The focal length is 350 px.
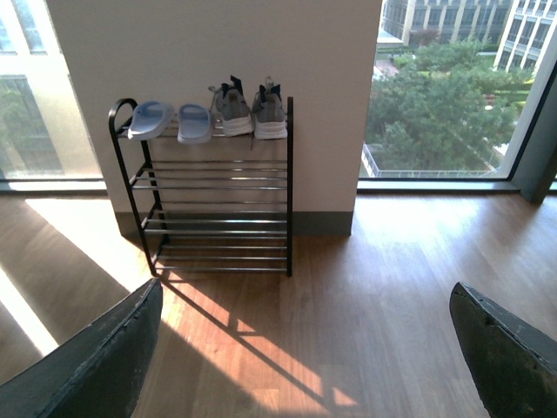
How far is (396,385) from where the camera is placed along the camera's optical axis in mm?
866

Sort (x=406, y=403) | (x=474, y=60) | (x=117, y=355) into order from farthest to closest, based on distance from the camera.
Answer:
(x=474, y=60), (x=406, y=403), (x=117, y=355)

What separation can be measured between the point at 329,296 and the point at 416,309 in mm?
269

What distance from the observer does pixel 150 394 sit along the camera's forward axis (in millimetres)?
840

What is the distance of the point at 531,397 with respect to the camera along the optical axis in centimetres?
7.2

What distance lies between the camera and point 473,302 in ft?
0.292

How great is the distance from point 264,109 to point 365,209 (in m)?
0.754

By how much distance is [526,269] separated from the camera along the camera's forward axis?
1221 mm

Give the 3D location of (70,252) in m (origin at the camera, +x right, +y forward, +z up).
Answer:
(-0.776, 1.279, -0.145)

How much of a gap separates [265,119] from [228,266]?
0.522 m

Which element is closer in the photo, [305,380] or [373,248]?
[305,380]

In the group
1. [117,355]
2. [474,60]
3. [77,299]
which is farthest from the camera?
[474,60]

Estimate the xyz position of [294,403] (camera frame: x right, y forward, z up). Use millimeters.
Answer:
(38, 829, -458)

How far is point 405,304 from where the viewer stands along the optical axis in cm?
108.2

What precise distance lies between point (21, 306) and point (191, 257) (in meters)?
0.534

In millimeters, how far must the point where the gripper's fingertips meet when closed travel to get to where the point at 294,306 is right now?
1005

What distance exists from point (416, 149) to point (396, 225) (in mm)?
446

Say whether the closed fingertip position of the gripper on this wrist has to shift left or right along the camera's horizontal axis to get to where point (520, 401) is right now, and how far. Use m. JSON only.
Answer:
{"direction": "right", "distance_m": 0.045}

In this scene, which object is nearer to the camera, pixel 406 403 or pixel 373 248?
pixel 406 403

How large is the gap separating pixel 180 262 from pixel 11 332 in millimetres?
511

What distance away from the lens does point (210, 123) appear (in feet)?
3.312

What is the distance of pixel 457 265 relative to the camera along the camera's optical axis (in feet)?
4.047

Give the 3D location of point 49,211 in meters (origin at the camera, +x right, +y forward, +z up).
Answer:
(-1.008, 1.509, 0.008)

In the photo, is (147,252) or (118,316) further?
(147,252)

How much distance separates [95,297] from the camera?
109.8cm

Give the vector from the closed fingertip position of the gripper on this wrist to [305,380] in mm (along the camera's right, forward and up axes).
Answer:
(59, 774, -401)

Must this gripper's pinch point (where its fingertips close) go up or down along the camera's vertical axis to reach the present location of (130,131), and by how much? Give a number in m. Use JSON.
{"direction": "up", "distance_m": 0.244}
